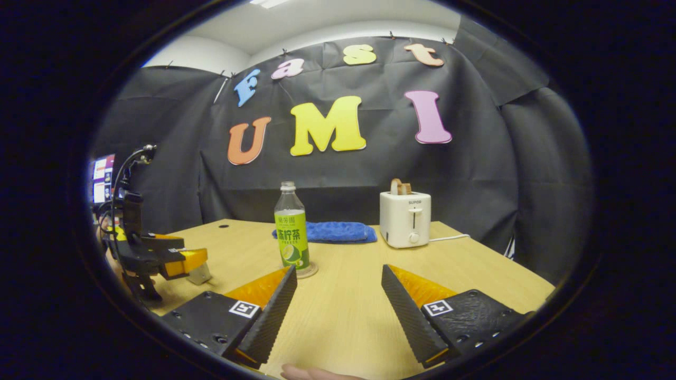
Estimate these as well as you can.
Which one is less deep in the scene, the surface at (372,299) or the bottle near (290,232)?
the surface at (372,299)
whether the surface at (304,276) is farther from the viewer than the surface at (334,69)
no
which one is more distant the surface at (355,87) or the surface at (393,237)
the surface at (355,87)
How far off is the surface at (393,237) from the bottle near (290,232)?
27.0 cm
